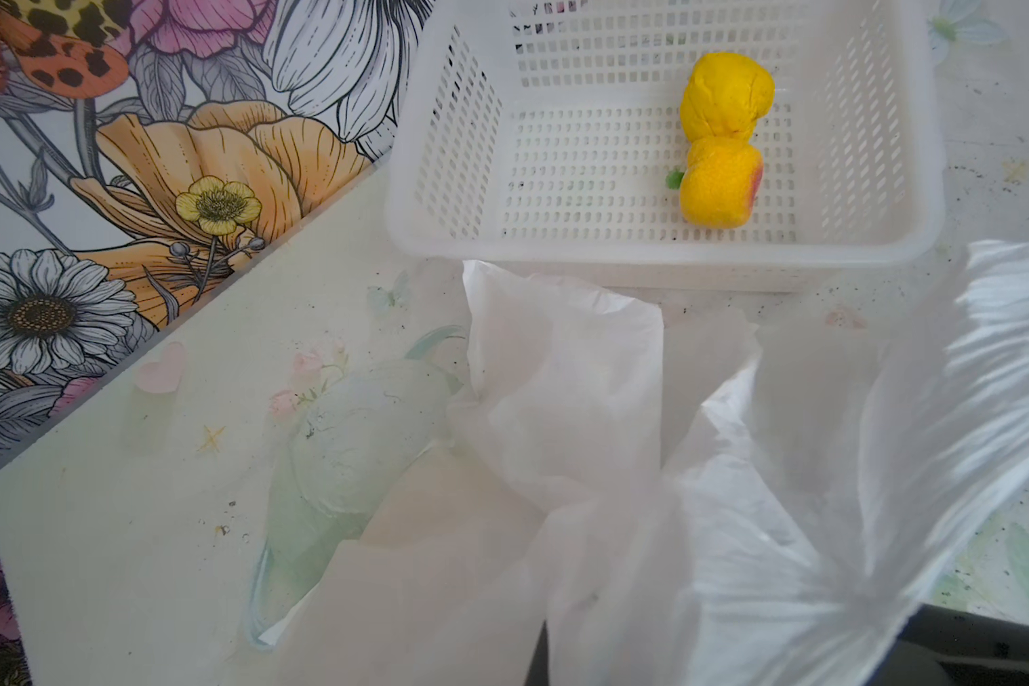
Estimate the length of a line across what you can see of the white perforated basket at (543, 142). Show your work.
True size ≈ 35.7 cm
Edges: (396, 140), (940, 140)
Size in the image = 940 - 396 = 544 px
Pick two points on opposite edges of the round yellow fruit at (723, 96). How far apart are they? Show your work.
True size ≈ 7.1 cm
Edges: (683, 98), (773, 94)
Size in the image = √((773 - 683)² + (98 - 94)²) = 90 px
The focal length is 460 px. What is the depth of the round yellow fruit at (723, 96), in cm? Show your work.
Depth = focal length × true size / size in the image = 460 × 7.1 / 90 = 36.3 cm
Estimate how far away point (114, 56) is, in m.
0.321
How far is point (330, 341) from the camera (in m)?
0.421
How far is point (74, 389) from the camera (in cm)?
46.2
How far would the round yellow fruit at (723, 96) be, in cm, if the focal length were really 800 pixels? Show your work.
Depth = focal length × true size / size in the image = 800 × 7.1 / 90 = 63.1 cm
